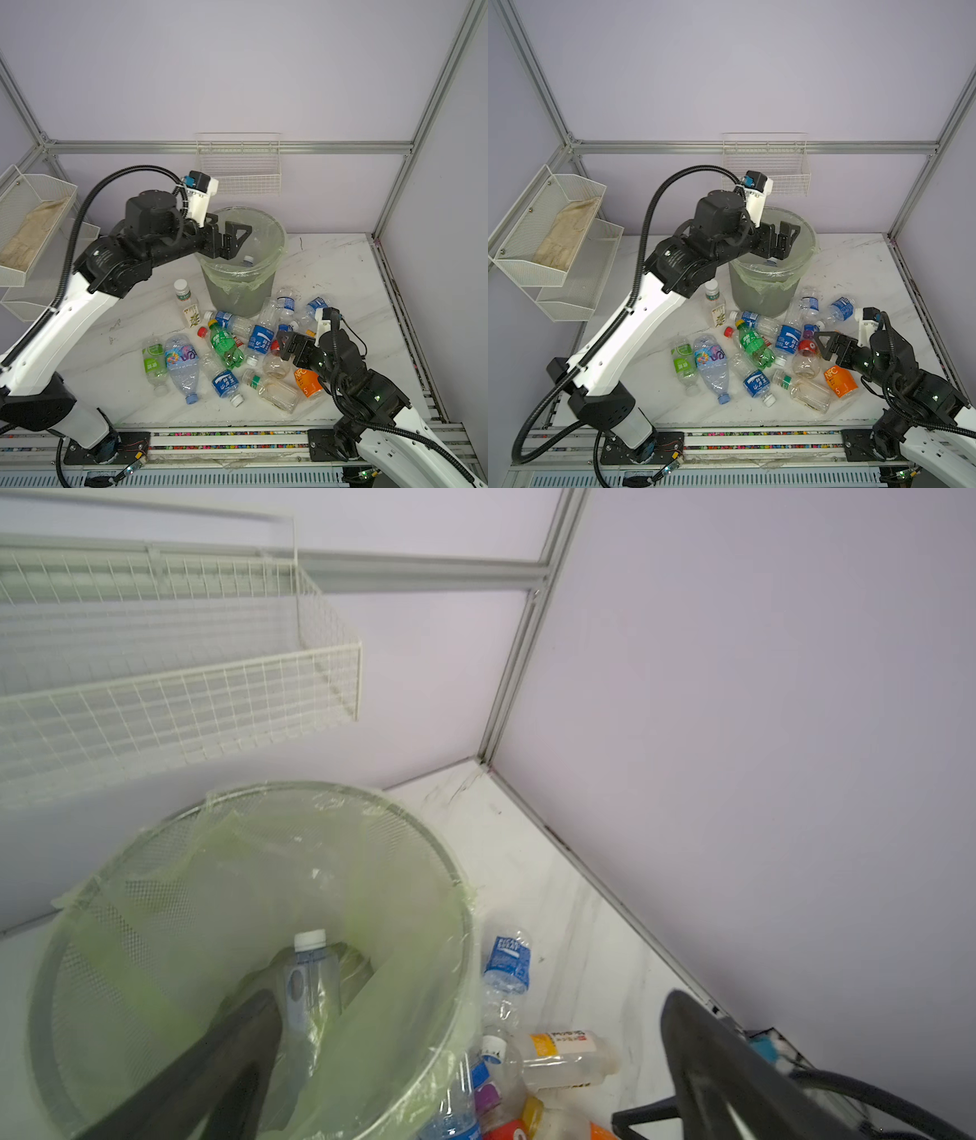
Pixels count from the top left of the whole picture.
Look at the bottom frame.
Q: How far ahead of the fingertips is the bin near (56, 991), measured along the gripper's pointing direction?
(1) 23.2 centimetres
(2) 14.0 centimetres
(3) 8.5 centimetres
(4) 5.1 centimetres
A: (3)
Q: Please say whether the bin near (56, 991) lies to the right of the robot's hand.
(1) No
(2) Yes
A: (1)
